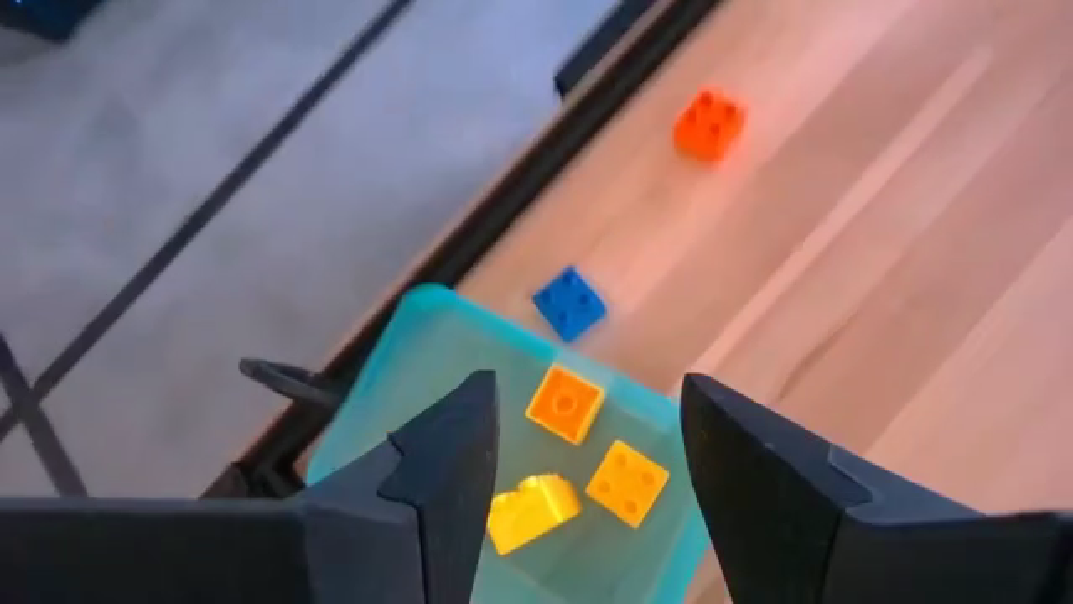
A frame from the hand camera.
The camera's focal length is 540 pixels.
[request] Quick one: in the image, is the blue block at x=567, y=302 down or up from the square yellow brick at x=627, y=480?
[reply] up
[request] Should the small orange-red block at x=710, y=126 go left or right if it is to be horizontally centred in this photo?
[reply] left
[request] When the small orange-red block at x=710, y=126 is moved to the blue block at x=567, y=302, is the motion up or down in the image?
[reply] down
[request] Using the wrist camera's axes, express the position of the square yellow brick at x=627, y=480 relative to the square orange block at x=567, y=400 as left/right, up/down and forward/back distances. Answer in meters.
[reply] right 0.030, then down 0.038, then back 0.017
[request] Does the small orange-red block at x=710, y=126 measure narrower than 0.02m?
[reply] no
[request] Is the square yellow brick at x=627, y=480 wider than 0.074m in width?
[reply] no
[request] Is the blue block at x=567, y=302 slimmer than 0.075m?
[reply] yes
